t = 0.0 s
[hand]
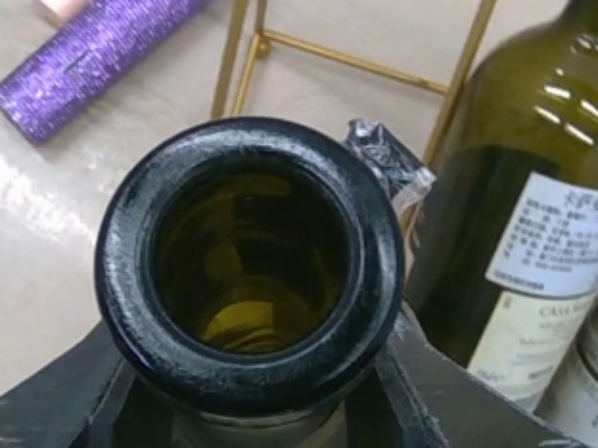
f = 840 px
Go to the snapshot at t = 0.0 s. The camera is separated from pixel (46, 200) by 43 cm.
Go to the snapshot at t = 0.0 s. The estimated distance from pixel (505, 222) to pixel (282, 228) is 20 cm.
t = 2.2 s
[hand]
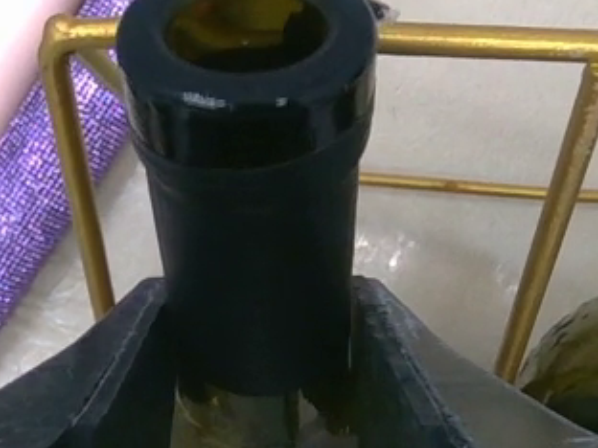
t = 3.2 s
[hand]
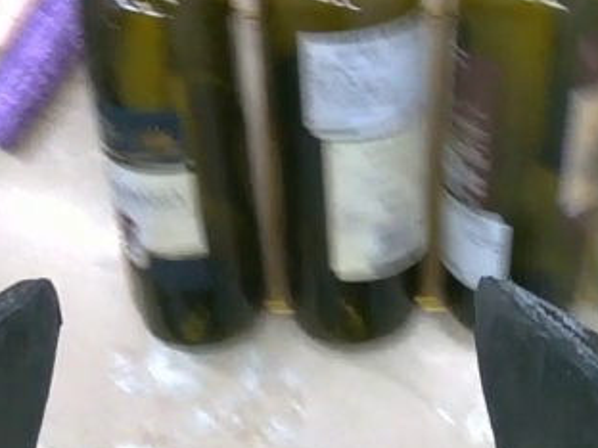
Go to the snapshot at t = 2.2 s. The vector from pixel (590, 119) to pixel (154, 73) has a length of 7 cm.
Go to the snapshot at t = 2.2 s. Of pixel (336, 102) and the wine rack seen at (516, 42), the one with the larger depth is the wine rack seen at (516, 42).
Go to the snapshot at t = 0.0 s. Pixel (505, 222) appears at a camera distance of 29 cm.
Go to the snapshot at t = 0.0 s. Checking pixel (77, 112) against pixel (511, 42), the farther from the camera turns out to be pixel (77, 112).
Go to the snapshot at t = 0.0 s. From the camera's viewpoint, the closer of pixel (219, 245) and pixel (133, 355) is pixel (133, 355).
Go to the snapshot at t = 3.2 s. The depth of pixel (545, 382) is 12 cm.
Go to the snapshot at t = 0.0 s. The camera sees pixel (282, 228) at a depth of 10 cm.
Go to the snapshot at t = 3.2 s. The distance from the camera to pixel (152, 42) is 35 cm.
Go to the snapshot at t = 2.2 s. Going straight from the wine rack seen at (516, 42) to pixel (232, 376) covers 6 cm.
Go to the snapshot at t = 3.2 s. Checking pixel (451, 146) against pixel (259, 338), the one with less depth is pixel (451, 146).
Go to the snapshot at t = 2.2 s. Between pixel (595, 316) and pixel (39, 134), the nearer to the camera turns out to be pixel (595, 316).
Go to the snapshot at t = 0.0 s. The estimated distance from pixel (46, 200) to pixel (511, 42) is 25 cm.
